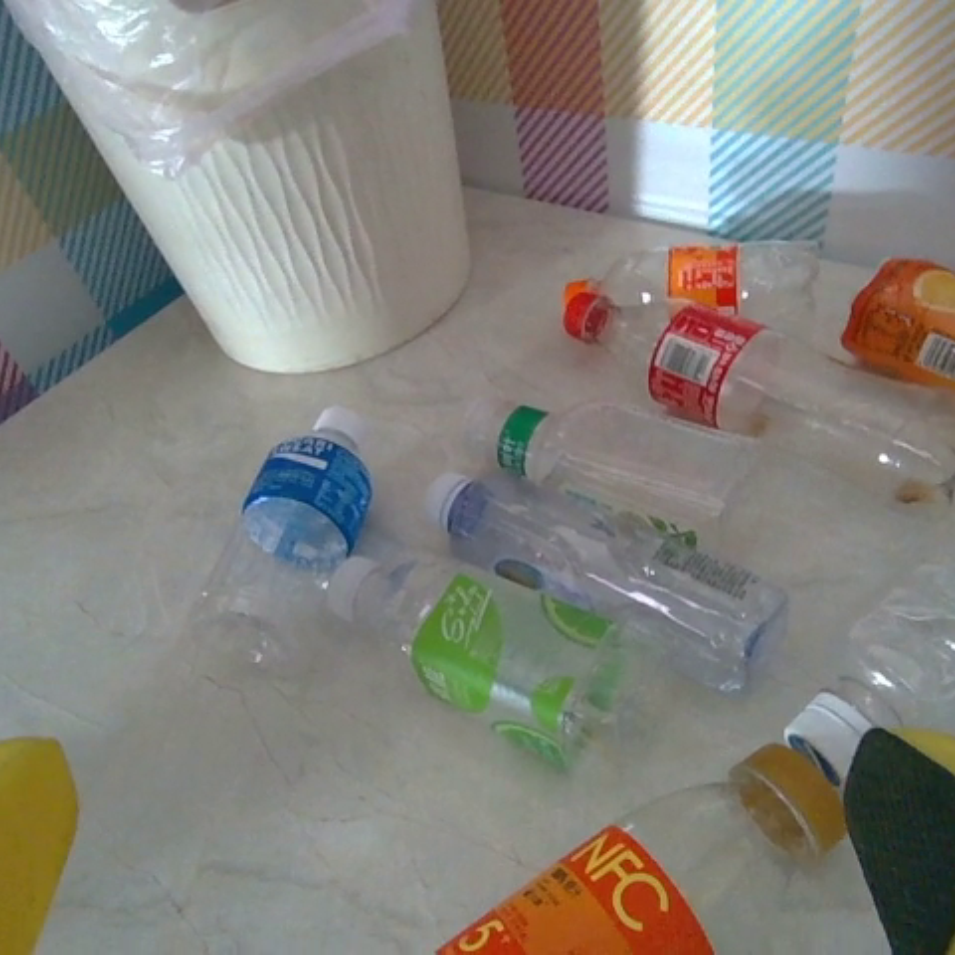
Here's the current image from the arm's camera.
Input: Tap the orange-label bottle at (605, 900) on its right side, camera view. Does the orange-label bottle at (605, 900) end up farther or closer, relative to the white cap at (830, 727)?
Output: farther
Input: To tow the white cap at (830, 727) toward the nearer side edge of the picture, do you pull it right?
Output: yes
